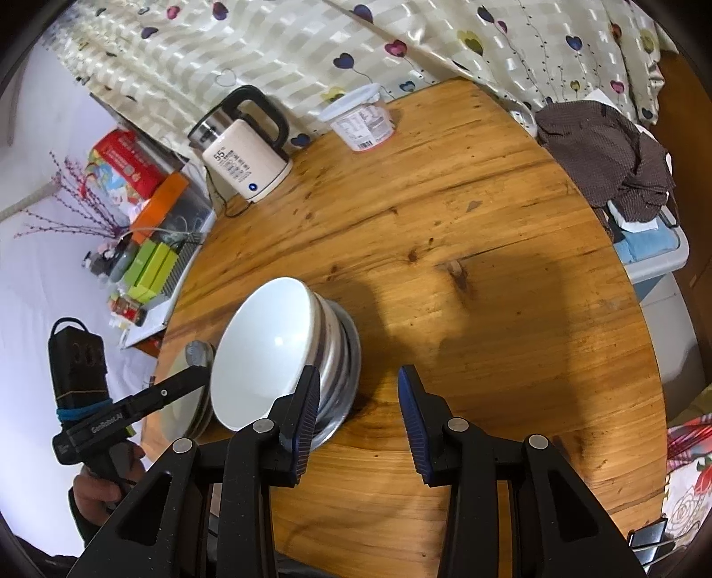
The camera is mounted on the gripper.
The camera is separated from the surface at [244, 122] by 458 mm.
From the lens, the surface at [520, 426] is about 130 mm away.
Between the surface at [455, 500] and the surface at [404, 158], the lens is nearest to the surface at [455, 500].
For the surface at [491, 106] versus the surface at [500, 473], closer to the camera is the surface at [500, 473].
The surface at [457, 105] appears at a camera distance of 349 mm.
